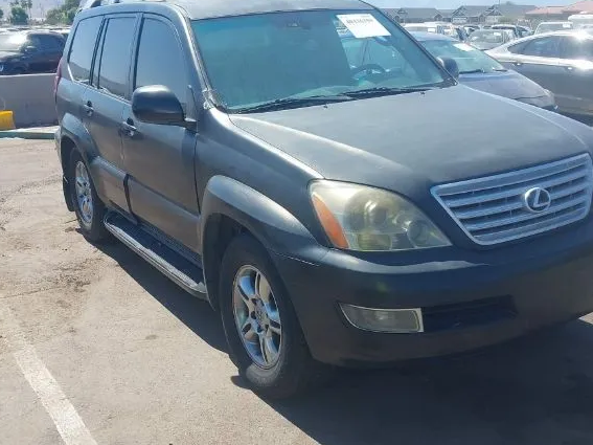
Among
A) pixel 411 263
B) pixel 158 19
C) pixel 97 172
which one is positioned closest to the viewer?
pixel 411 263

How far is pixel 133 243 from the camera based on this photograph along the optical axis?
18.3 ft

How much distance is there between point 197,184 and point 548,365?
2155 mm

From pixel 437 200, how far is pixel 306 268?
63cm

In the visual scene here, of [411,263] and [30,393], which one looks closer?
[411,263]

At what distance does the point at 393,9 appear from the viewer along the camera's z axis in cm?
3986

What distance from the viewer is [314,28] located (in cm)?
499

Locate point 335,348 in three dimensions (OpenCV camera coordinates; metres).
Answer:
(0.17, 0.55, 3.47)

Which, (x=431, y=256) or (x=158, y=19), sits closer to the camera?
(x=431, y=256)

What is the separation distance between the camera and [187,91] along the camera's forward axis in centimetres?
454

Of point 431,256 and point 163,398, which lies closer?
point 431,256

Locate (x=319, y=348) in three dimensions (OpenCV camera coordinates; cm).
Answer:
(10, 56, 354)

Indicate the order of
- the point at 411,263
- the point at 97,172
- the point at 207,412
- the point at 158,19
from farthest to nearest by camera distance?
1. the point at 97,172
2. the point at 158,19
3. the point at 207,412
4. the point at 411,263

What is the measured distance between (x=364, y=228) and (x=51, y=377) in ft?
7.04

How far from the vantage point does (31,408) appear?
161 inches

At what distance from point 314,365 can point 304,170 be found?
3.08 ft

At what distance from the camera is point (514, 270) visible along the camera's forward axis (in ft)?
11.0

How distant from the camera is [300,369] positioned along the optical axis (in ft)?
12.3

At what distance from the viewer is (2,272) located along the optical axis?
630cm

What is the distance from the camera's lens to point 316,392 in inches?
161

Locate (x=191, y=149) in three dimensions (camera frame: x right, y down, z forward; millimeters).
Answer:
(-583, -407, 4428)

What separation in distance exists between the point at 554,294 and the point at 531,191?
0.47 metres

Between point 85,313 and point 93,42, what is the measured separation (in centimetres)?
222
